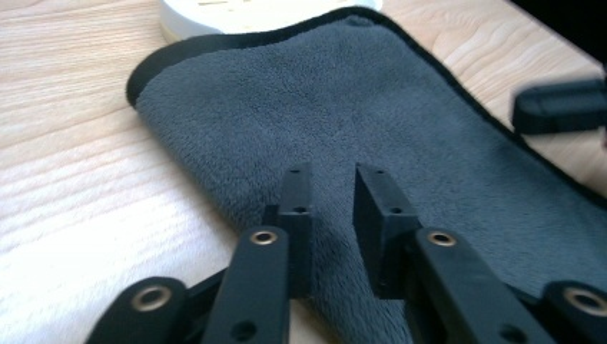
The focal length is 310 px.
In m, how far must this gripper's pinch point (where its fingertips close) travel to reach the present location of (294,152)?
0.035

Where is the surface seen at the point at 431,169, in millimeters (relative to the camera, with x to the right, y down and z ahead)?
(70, -1, 171)

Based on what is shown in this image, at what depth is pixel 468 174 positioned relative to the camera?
6.97 inches

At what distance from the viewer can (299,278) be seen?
76 millimetres

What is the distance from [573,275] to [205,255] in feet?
0.573

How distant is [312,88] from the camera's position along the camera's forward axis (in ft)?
0.576

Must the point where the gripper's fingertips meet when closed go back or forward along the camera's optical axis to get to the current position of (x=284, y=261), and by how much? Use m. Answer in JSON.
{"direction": "back", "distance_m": 0.054}

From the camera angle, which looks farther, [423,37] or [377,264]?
[423,37]

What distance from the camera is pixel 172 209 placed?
0.416ft

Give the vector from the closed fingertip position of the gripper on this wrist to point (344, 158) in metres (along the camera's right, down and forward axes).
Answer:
(0.010, -0.014, 0.041)

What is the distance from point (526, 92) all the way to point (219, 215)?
18.1 centimetres

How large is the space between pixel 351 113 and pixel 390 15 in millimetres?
171

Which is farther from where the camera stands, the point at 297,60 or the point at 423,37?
the point at 423,37

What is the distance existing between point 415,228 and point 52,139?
0.146 m

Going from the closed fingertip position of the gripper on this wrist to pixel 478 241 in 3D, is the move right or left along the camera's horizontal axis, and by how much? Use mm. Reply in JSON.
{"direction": "right", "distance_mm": 74}

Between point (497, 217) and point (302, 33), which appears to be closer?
point (497, 217)

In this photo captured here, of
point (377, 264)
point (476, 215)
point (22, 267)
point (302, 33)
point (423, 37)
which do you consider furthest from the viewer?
point (423, 37)

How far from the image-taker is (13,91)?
13.7 cm

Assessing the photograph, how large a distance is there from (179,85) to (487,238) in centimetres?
16.0

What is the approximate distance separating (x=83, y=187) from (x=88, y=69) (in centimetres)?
7.0

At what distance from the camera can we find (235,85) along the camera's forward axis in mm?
151

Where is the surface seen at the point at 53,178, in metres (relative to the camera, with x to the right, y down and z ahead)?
(-0.098, 0.002, 0.121)

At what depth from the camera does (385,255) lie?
0.074 meters

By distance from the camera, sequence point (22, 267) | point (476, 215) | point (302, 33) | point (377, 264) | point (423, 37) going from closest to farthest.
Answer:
1. point (377, 264)
2. point (22, 267)
3. point (476, 215)
4. point (302, 33)
5. point (423, 37)

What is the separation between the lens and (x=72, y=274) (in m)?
0.104

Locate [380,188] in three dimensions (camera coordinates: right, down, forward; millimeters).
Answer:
(21, 4, 86)

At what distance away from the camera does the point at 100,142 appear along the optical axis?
0.442ft
